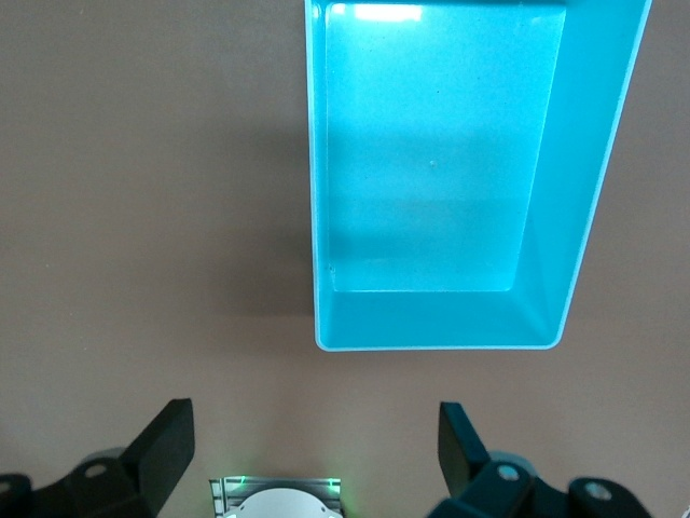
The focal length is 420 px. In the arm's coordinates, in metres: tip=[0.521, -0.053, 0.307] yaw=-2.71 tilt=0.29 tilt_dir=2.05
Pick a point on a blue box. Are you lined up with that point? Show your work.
Blue box: at (464, 118)
Going straight down, the gripper lands at: (329, 204)
Offset right in the image ≈ 0.136 m
Offset up in the image ≈ 0.087 m
Image right, in the arm's axes = (cos(yaw), sin(yaw)) = (cos(-2.71), sin(-2.71)) = (-0.908, -0.418)
Image up, in the arm's axes = (-sin(yaw), cos(yaw)) = (0.418, -0.908)
Move = offset right × image right + offset up × image up = 0.136 × (-0.908, -0.418) + 0.087 × (0.418, -0.908) = (-0.087, -0.136) m
Target = tip + move = (0.521, -0.053) + (-0.087, -0.136) = (0.434, -0.189) m
Length of the move = √((-0.087)² + (-0.136)²) = 0.161 m
Lined up (within 0.02 m)? 0.161 ≥ 0.02, so no
